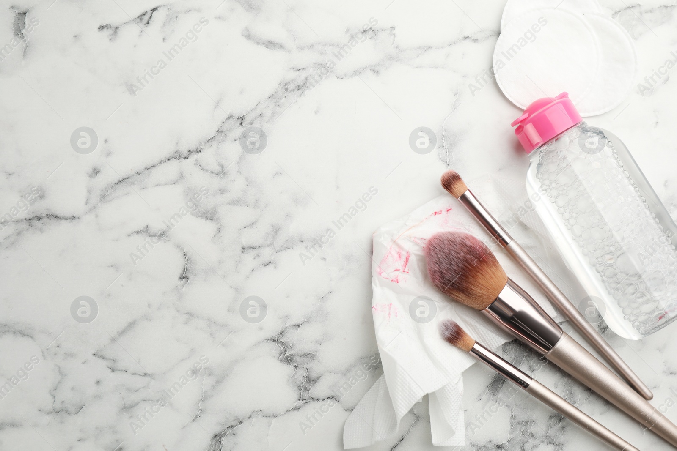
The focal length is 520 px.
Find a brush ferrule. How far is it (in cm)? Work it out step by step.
Position in the image: (524, 318)
Edges: (498, 296), (555, 344)
Size in the image = sqrt((555 - 498)**2 + (344 - 296)**2) = 75 px
Actual size ~ 3.9 cm
Distance = focal length * actual size / size in the image = 520 * 3.9 / 75 = 27.0 cm
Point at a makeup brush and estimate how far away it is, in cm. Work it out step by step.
Position in the image: (540, 278)
Edges: (444, 174), (649, 397)
Size in the image = sqrt((649 - 444)**2 + (397 - 174)**2) = 303 px
Actual size ~ 16.8 cm
Distance = focal length * actual size / size in the image = 520 * 16.8 / 303 = 28.8 cm
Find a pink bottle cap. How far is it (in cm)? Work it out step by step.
Position in the image: (545, 120)
Edges: (517, 138), (573, 103)
Size in the image = sqrt((573 - 517)**2 + (138 - 103)**2) = 66 px
Actual size ~ 3.4 cm
Distance = focal length * actual size / size in the image = 520 * 3.4 / 66 = 26.8 cm
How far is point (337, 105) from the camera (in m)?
0.298
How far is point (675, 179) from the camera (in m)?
0.309
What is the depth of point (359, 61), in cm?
30.1
